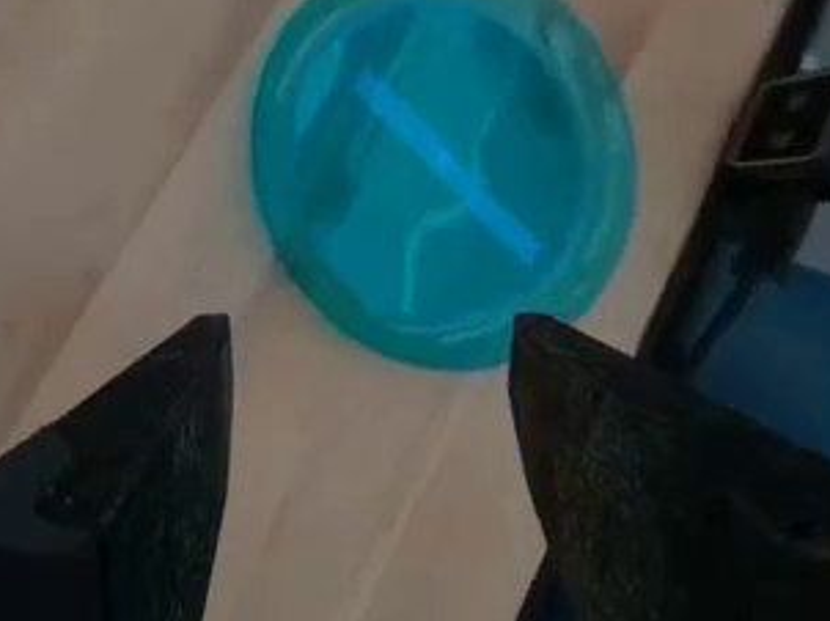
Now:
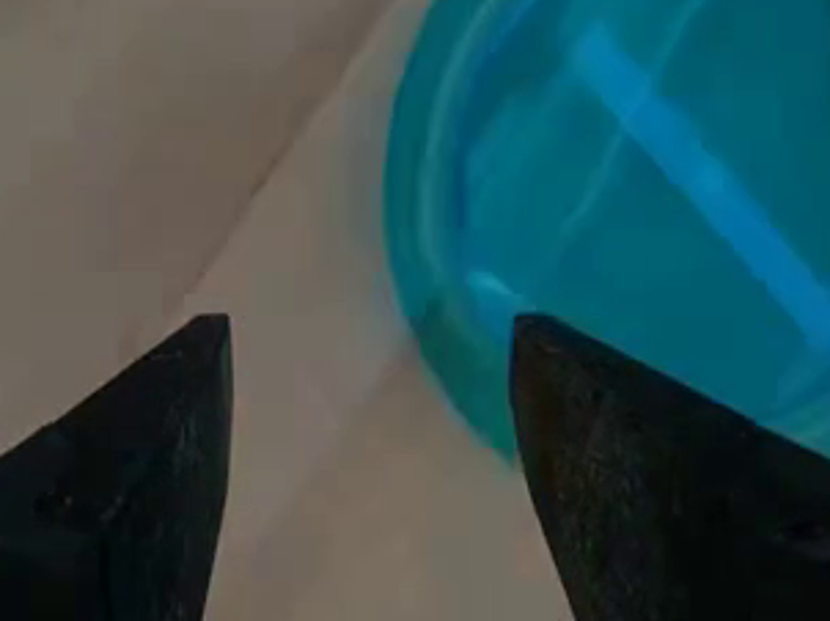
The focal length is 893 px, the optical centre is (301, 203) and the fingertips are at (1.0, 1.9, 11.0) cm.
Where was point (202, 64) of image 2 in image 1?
[130, 93]
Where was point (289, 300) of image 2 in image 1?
[190, 244]
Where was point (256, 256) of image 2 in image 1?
[169, 218]
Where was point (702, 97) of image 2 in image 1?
[430, 108]
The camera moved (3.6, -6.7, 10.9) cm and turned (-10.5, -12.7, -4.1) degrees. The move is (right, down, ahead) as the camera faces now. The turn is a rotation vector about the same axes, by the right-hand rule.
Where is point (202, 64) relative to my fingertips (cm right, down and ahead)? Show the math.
Match in image 1: (130, 93)
Lens distortion: small
Corrected for the turn = (130, 93) rotated by (10.5, 12.7, 4.1) degrees = (342, -81)
Disparity in y = -81 - 64 = -145 px
Pixels from centre = -81 - 203 = -284 px
Depth = (focal length * move down - pixels from centre * move ahead) / disparity = (893 * (-6.7) - (-284) * 10.9) / (-145) = (-5983.1 - (-3095.6)) / (-145) = -2887.5 / (-145) = 19.9 cm
Right of the camera = (x - centre x) * depth / focal length = (202 - 301) * 19.9 / 893 = -2.2 cm
Down from the camera = (y - centre y) * depth / focal length = (64 - 203) * 19.9 / 893 = -3.1 cm
Offset = (right, down, depth) - fingertips = (-2.2, -3.1, 19.9) - (1.0, 1.9, 11.0) = (-3.2, -5.0, 8.9) cm
If I closed now, would that point be between the fingertips? no
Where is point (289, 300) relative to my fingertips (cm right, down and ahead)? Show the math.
Match in image 1: (190, 244)
Lens distortion: small
Corrected for the turn = (190, 244) rotated by (10.5, 12.7, 4.1) degrees = (392, 78)
Disparity in y = 78 - 300 = -222 px
Pixels from centre = 78 - 203 = -125 px
Depth = (focal length * move down - pixels from centre * move ahead) / disparity = (893 * (-6.7) - (-125) * 10.9) / (-222) = (-5983.1 - (-1362.5)) / (-222) = -4620.6 / (-222) = 20.8 cm
Right of the camera = (x - centre x) * depth / focal length = (289 - 301) * 20.8 / 893 = -0.3 cm
Down from the camera = (y - centre y) * depth / focal length = (300 - 203) * 20.8 / 893 = 2.3 cm
Offset = (right, down, depth) - fingertips = (-0.3, 2.3, 20.8) - (1.0, 1.9, 11.0) = (-1.3, 0.4, 9.8) cm
If I closed now, would that point be between the fingertips? no
